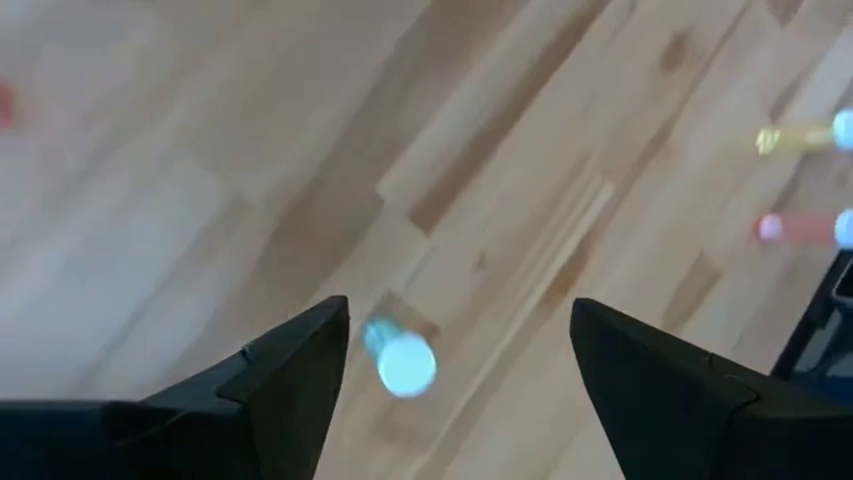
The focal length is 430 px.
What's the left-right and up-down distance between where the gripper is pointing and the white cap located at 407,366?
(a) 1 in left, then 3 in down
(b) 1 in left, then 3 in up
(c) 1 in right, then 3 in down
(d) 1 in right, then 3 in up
(a)
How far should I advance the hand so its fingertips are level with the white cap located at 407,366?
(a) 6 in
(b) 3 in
(b)
